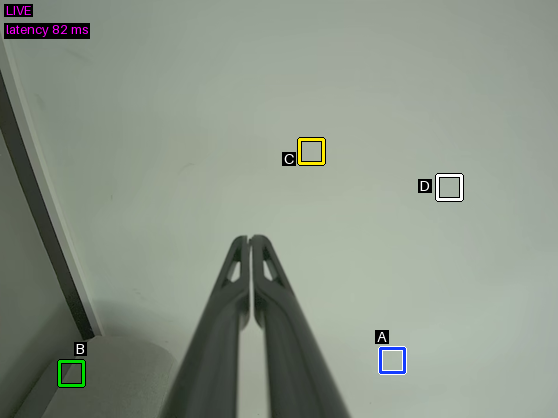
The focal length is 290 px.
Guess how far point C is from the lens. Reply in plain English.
The camera is separated from point C by 59.8 centimeters.
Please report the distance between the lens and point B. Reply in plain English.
The distance from the camera to point B comes out to 54.6 centimeters.
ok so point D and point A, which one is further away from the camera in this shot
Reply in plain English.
Of the two, point D and point A, the farther is point A.
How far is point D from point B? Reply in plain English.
The straight-line distance between point D and point B is 92.7 centimeters.
